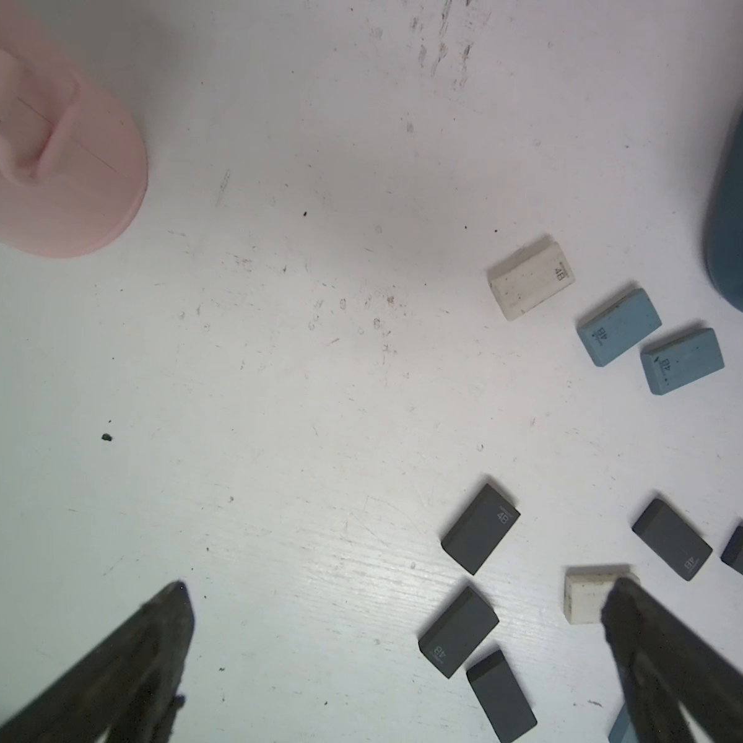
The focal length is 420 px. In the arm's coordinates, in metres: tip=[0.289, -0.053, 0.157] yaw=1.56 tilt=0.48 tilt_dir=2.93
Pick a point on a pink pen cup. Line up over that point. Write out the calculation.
Pink pen cup: at (6, 160)
Where the gripper would land: (375, 458)
Offset right in the picture ~ -0.129 m
Offset up in the picture ~ 0.117 m
Picture right, in the arm's axes = (cos(yaw), sin(yaw)) = (cos(1.56), sin(1.56)) = (0.011, 1.000)
Picture up, in the arm's axes = (-sin(yaw), cos(yaw)) = (-1.000, 0.011)
Move = offset right * picture right + offset up * picture up = -0.129 * (0.011, 1.000) + 0.117 * (-1.000, 0.011) = (-0.118, -0.128) m
Goal = tip + move = (0.289, -0.053) + (-0.118, -0.128) = (0.171, -0.181) m
Length of the move = sqrt((-0.118)**2 + (-0.128)**2) = 0.174 m
Lined up to begin with (within 0.02 m)? 0.174 >= 0.02, so no
